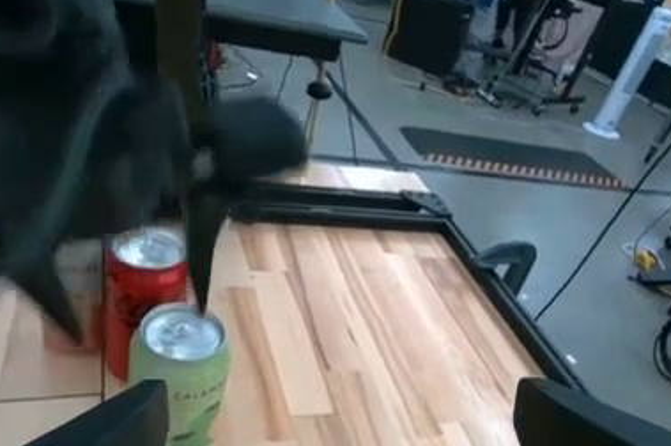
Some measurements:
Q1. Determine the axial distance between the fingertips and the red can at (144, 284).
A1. That'd be 29.9 centimetres.

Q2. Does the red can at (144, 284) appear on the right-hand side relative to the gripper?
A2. no

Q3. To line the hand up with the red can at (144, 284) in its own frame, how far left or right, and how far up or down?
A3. Move the gripper 12.2 centimetres left and 7.9 centimetres down.

